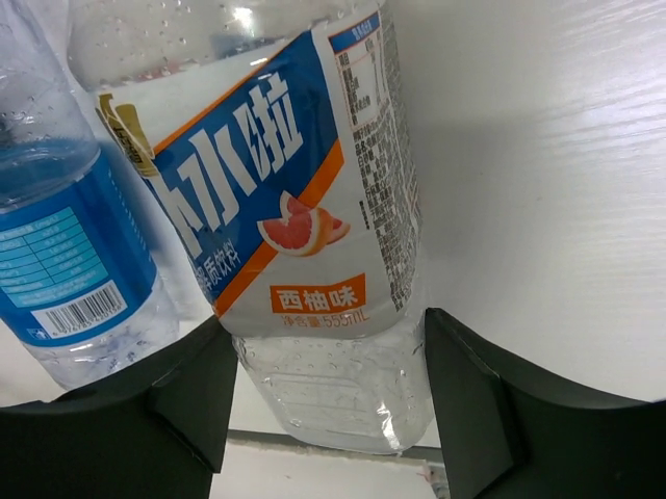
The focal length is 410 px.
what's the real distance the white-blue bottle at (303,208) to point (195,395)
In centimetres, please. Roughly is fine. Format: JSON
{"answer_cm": 5}
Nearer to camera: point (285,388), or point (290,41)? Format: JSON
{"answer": "point (290,41)"}
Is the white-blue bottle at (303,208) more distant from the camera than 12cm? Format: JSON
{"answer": false}
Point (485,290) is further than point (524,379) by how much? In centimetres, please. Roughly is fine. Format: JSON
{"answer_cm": 9}
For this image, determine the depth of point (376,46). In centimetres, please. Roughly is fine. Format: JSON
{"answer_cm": 8}
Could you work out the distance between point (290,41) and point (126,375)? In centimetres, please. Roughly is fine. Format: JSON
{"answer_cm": 7}
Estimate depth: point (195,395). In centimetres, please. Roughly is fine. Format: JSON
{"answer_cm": 10}
